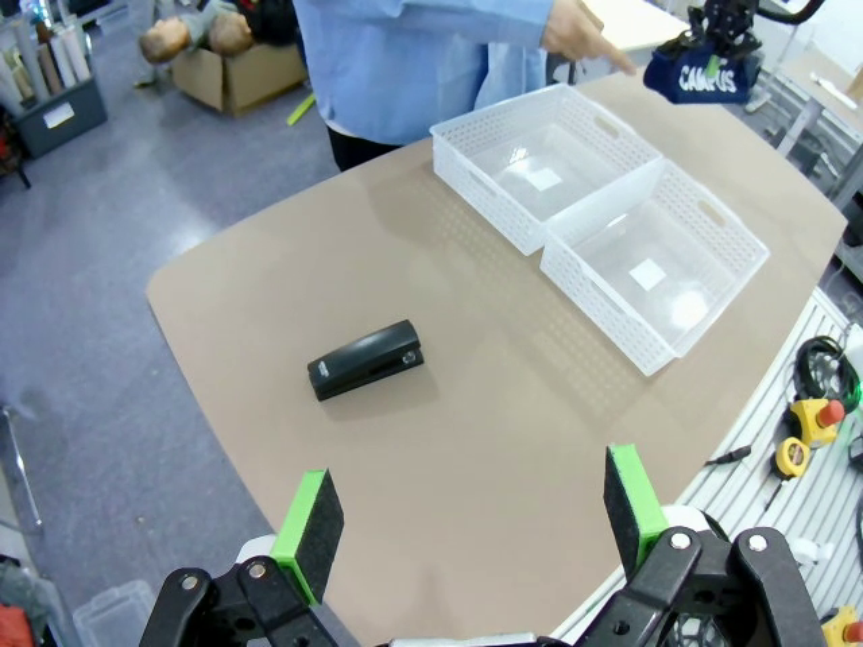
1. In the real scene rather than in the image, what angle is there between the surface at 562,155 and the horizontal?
About 1°
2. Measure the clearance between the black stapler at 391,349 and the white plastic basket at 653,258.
About 19.0 cm
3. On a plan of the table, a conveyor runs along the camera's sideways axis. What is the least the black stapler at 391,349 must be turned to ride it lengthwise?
About 26°
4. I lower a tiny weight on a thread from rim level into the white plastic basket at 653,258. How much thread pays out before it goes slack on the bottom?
About 7.2 cm
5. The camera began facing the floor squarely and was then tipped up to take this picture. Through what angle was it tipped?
About 32°
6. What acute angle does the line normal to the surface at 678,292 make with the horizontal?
About 90°
